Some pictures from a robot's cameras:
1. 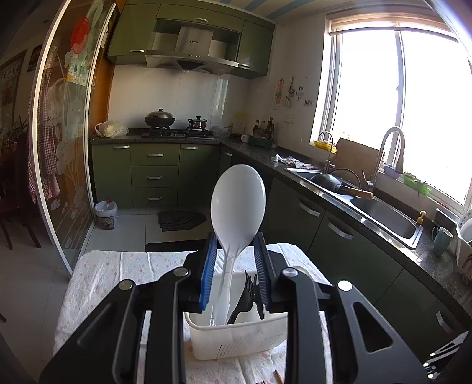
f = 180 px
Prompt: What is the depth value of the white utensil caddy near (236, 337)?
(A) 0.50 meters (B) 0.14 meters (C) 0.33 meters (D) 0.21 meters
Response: (B)

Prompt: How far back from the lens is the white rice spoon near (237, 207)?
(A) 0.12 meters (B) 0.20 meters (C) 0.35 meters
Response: (A)

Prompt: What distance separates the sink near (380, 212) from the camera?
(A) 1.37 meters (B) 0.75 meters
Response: (B)

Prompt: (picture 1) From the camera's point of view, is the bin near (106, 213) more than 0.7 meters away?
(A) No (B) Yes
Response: (B)

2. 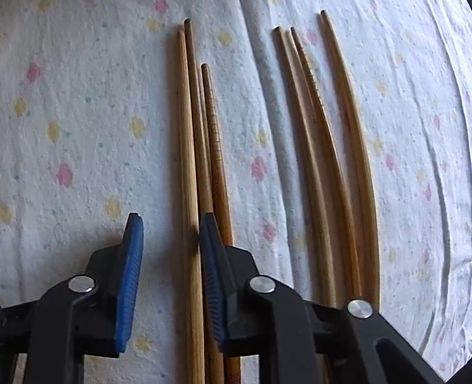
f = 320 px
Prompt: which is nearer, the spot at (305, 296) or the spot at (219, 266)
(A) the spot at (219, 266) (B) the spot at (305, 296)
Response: (A)

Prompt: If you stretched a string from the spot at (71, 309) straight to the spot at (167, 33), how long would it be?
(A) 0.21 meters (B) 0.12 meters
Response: (B)

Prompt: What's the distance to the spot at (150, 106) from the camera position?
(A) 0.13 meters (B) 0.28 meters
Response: (A)

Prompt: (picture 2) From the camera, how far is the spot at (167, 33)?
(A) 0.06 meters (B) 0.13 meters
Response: (B)

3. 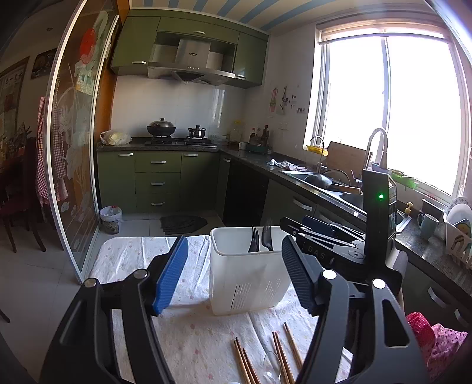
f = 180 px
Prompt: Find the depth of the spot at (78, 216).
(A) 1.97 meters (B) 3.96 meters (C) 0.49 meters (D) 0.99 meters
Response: (D)

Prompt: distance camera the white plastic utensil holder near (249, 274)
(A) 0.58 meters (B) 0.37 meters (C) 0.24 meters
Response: (C)

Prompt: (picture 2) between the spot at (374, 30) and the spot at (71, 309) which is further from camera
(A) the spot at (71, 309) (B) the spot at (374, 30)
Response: (B)

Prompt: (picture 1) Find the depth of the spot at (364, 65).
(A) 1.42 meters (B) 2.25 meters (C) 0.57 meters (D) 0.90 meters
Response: (D)

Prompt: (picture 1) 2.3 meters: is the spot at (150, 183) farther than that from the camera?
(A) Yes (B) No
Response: (B)

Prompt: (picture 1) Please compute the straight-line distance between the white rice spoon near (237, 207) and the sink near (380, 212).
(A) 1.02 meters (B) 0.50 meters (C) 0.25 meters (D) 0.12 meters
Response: (A)

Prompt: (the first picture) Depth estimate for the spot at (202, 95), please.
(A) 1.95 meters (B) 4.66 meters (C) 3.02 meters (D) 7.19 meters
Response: (A)

